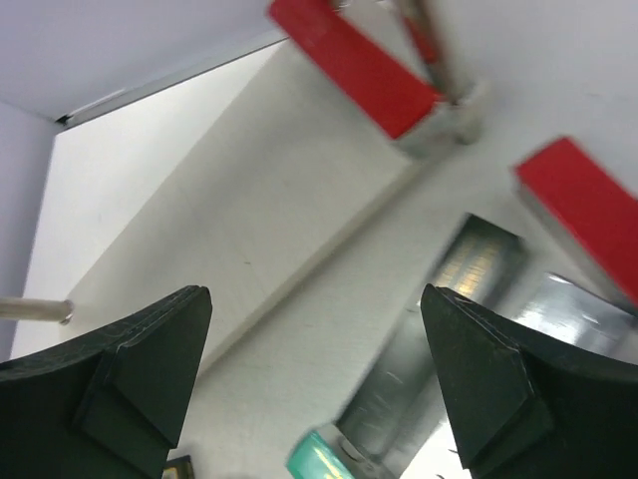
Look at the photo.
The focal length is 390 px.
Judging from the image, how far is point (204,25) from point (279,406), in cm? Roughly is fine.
47
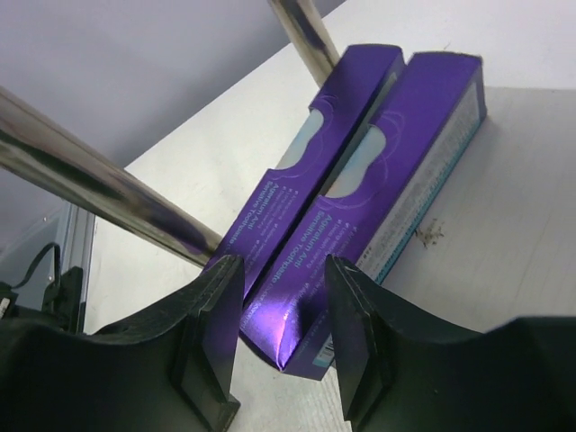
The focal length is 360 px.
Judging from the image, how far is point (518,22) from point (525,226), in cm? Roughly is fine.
24
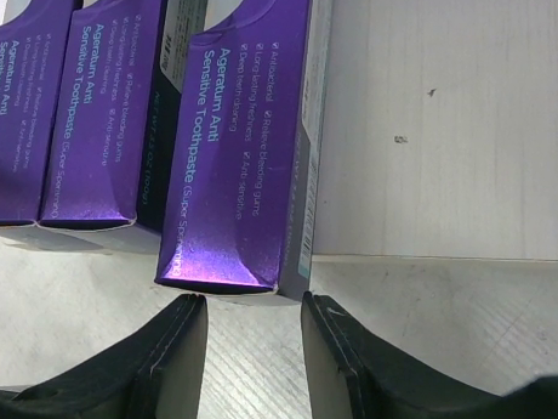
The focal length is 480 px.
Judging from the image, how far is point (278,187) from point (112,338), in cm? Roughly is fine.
18
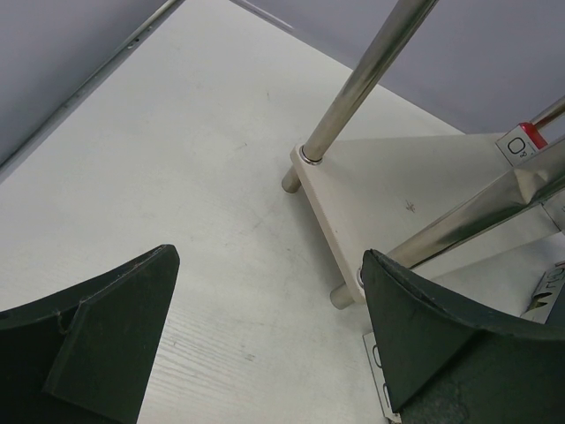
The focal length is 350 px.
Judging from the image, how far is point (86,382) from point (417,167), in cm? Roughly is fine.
47
